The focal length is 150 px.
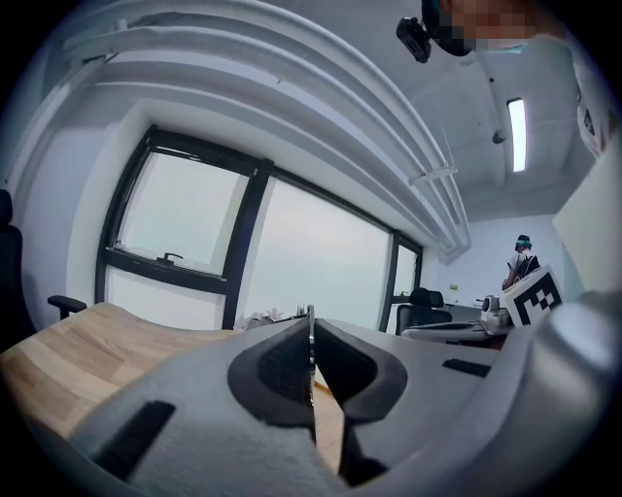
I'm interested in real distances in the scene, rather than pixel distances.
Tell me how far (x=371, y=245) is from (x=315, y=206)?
804 mm

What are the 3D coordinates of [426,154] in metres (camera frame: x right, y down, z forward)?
(0.822, -0.660, 0.781)

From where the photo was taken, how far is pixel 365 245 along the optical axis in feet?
5.013

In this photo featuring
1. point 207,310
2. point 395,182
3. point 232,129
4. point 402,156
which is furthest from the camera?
point 395,182

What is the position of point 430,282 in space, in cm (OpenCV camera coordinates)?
(191.3, 57.9, 193.9)

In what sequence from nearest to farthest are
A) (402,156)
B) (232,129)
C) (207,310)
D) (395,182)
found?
1. (232,129)
2. (207,310)
3. (402,156)
4. (395,182)

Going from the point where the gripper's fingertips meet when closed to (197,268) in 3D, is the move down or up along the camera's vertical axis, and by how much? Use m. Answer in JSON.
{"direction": "down", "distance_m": 0.082}

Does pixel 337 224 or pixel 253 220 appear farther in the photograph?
pixel 337 224

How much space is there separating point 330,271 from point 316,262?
173 millimetres

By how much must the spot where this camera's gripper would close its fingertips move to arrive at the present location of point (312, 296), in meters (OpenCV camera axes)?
(0.006, 0.361, 1.075)

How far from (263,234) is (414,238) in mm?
2064

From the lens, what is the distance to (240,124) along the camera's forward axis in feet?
2.083

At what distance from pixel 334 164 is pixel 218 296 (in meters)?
1.169

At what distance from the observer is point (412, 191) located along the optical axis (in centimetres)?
125.8

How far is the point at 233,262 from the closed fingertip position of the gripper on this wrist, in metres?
0.846

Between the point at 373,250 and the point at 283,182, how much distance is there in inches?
47.10

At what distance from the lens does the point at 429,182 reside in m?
1.039

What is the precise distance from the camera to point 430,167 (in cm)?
89.6

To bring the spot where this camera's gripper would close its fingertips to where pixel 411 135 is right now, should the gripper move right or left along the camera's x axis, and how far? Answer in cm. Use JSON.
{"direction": "right", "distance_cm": 63.4}

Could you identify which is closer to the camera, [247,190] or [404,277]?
[247,190]

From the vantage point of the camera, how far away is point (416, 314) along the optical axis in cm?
112.1

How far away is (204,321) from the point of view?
30.05 inches

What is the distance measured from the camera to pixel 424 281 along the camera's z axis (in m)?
2.009

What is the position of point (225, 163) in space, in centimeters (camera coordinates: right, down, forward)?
(-57.1, -56.4, 82.8)

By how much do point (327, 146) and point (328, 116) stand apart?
0.651ft

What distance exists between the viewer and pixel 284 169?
1.041 meters

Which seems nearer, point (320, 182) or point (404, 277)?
point (320, 182)
